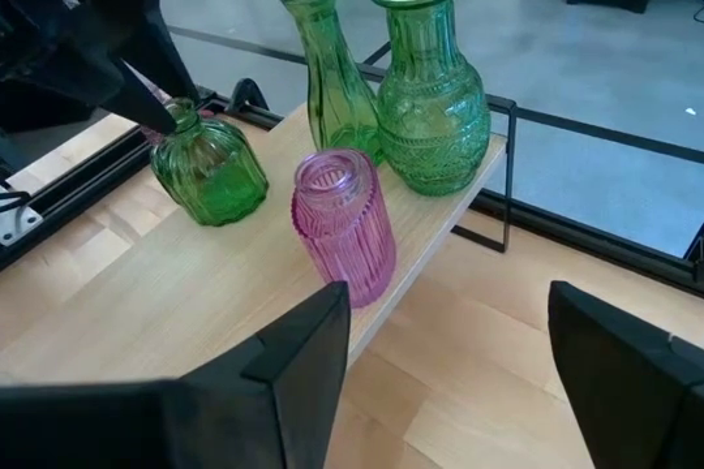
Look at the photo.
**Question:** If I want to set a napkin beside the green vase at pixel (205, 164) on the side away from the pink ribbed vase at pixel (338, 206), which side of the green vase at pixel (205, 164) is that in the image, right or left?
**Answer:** left

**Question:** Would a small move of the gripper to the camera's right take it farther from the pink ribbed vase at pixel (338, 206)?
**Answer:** yes

